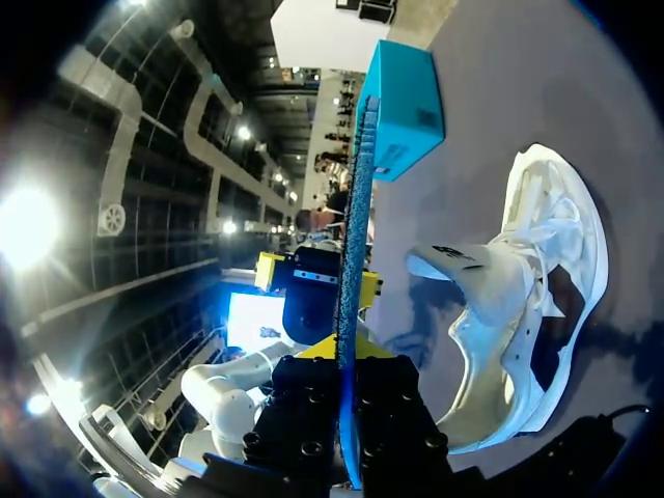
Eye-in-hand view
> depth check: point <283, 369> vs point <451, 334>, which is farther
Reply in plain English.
Point <451, 334> is farther.
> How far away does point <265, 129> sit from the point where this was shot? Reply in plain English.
Estimated at 747.3 centimetres.
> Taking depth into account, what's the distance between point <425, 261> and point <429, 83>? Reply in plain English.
About 48.1 centimetres apart.
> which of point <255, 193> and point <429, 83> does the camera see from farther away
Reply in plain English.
Point <255, 193>, I'd say.
